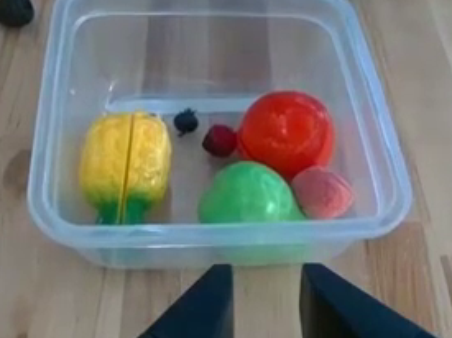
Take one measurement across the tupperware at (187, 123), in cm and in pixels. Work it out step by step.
Real size ≈ 16.6 cm
Opposite edges: (36, 123), (392, 123)
Size in the image = 392 - 36 = 356 px
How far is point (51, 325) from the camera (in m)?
0.252
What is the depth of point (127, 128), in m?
0.273
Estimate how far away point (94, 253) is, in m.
0.255
